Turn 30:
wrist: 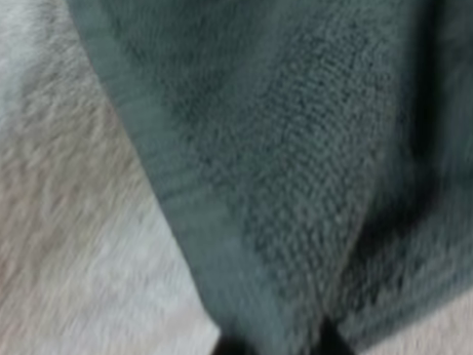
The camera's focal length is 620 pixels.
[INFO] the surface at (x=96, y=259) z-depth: 26.8 centimetres.
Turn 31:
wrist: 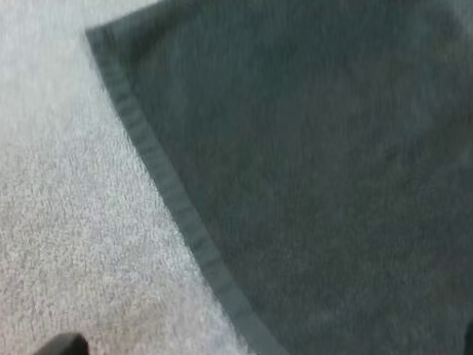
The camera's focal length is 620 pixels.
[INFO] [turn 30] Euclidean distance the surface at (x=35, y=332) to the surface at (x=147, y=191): 7.4 centimetres.
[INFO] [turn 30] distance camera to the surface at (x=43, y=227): 26.2 centimetres.
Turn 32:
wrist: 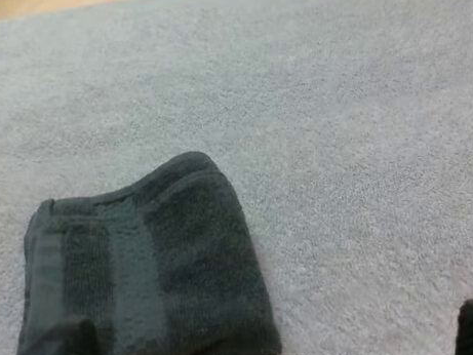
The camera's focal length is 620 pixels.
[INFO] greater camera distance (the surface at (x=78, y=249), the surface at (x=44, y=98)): The surface at (x=44, y=98).
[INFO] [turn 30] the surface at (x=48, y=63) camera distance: 26.5 centimetres.
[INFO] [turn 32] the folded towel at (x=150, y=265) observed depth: 37.3 centimetres.
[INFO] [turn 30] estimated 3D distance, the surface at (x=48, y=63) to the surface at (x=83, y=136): 3.3 centimetres.
